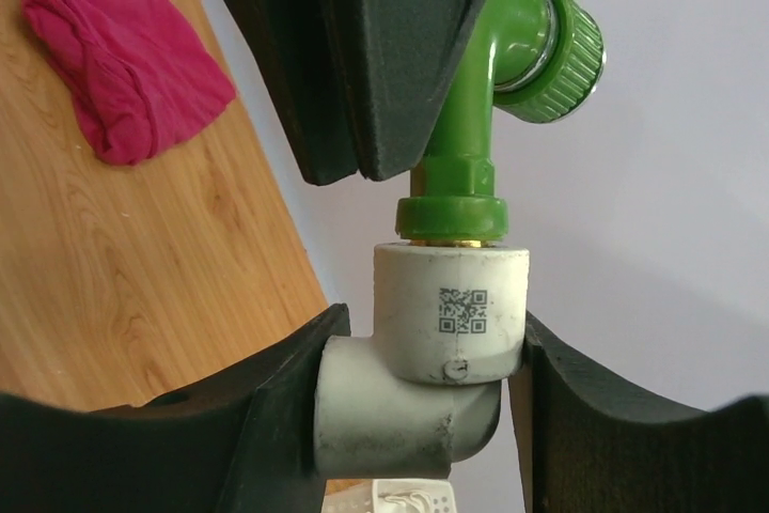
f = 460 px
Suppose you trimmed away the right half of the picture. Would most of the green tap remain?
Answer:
no
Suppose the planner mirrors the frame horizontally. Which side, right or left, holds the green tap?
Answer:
left
